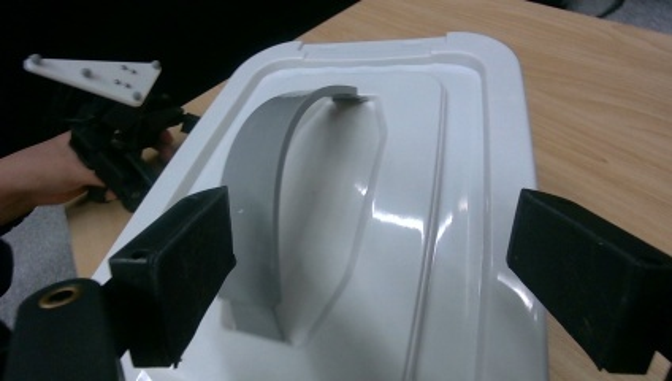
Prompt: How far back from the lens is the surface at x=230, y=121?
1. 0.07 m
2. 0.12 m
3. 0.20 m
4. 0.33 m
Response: 3

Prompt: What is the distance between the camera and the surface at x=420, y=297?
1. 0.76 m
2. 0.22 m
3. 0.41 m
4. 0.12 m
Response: 4

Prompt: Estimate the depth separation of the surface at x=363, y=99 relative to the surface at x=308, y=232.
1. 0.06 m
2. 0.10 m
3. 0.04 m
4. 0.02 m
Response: 3

